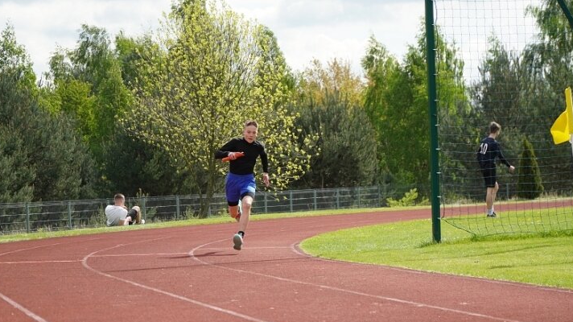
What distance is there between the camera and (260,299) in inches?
358

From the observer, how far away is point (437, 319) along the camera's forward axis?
771cm

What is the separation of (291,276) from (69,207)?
1006 inches

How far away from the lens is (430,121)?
15.9m

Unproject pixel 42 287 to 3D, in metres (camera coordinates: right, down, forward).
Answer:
(-3.02, 1.57, 10.52)

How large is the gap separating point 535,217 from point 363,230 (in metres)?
4.38

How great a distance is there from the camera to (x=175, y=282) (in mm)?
10669

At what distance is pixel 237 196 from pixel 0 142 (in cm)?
3040

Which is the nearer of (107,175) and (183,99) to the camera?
(183,99)

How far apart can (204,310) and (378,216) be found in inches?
903

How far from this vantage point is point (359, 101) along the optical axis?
2922 inches

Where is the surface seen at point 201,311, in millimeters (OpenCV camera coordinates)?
(-836, 1477, 8361)

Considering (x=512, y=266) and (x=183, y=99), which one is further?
(x=183, y=99)

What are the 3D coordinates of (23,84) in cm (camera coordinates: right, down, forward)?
(-1893, -554, 6132)

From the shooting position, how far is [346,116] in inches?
2093

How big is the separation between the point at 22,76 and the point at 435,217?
53437 mm

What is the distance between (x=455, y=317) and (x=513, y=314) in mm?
602

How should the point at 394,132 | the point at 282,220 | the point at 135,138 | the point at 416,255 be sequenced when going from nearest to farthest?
the point at 416,255, the point at 282,220, the point at 135,138, the point at 394,132

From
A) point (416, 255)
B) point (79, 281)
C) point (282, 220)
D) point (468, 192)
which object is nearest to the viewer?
point (79, 281)

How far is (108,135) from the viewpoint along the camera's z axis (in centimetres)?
6356

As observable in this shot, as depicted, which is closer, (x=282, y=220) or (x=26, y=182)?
(x=282, y=220)

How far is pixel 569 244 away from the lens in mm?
14748

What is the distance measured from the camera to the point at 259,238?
64.1 ft
